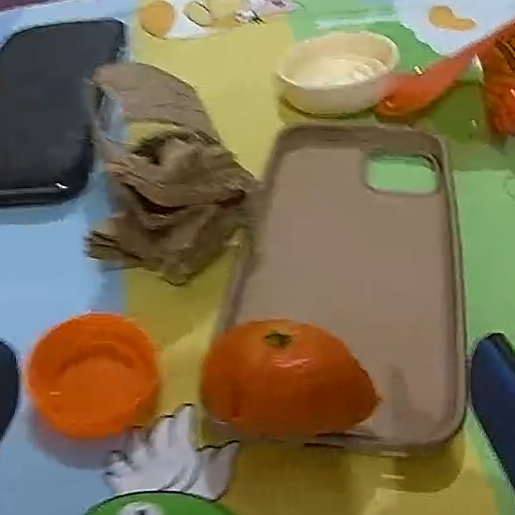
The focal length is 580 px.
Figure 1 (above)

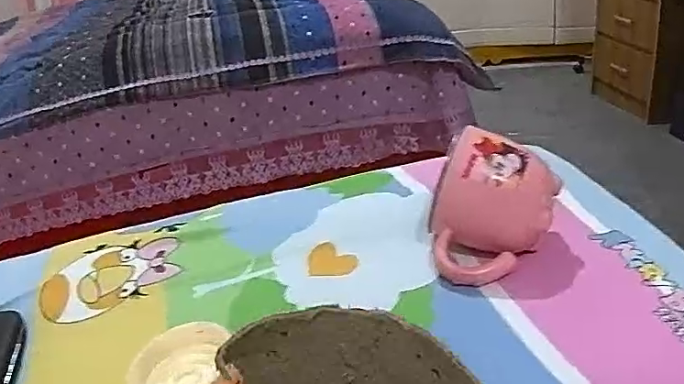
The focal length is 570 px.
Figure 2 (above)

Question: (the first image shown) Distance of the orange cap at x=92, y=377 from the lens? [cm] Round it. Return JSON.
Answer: {"value_cm": 16}

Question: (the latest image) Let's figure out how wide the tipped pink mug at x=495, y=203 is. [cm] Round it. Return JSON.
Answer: {"value_cm": 8}

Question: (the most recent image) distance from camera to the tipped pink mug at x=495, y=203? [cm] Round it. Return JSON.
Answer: {"value_cm": 34}

